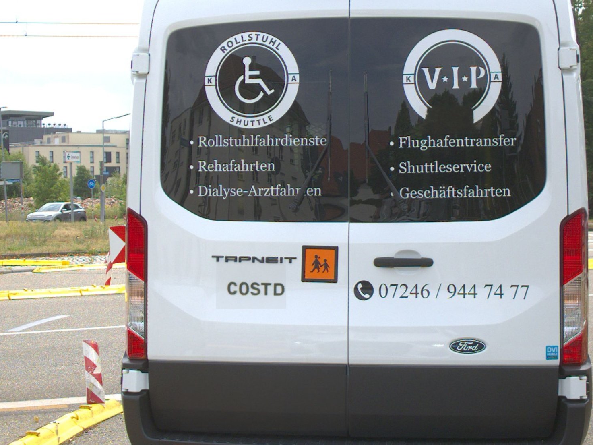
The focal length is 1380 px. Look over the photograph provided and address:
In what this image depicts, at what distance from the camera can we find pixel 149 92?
18.4 feet

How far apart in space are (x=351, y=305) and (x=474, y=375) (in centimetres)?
55

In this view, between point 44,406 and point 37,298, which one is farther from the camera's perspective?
point 37,298

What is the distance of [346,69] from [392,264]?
0.78 metres

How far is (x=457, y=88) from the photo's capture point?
214 inches

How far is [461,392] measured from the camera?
17.4 ft

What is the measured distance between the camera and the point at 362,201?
17.8 feet

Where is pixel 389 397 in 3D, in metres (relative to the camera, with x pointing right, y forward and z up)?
(0.36, 5.33, -0.67)

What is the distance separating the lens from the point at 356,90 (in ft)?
18.0

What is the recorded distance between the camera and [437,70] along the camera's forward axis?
18.2 feet

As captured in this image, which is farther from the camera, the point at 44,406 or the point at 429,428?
the point at 44,406

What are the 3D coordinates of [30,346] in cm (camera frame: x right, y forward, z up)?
(-253, 1309, -118)

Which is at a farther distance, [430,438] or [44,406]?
[44,406]

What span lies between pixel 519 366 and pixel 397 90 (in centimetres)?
117

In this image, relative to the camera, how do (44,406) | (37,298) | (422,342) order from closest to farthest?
(422,342)
(44,406)
(37,298)

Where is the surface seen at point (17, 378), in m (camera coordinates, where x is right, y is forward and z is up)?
(-2.26, 11.13, -1.26)

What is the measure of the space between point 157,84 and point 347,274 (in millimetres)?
1078

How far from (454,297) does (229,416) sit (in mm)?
1040

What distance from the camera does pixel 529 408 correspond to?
5298mm

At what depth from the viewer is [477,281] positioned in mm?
5383

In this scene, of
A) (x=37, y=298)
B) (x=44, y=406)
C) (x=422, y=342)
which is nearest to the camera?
(x=422, y=342)

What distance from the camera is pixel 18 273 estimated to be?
2261cm

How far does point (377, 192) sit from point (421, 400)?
0.82 m
